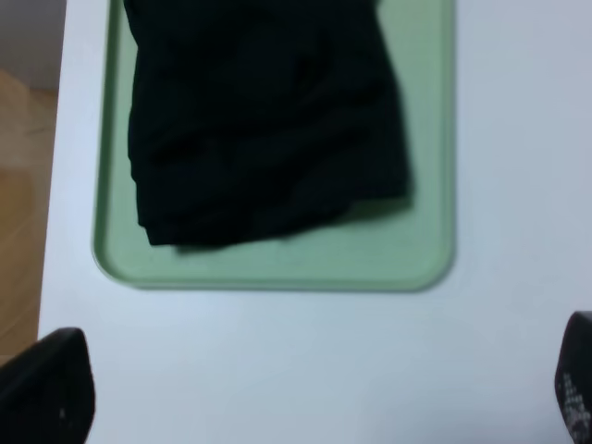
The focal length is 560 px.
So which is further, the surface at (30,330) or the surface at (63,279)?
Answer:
Probably the surface at (30,330).
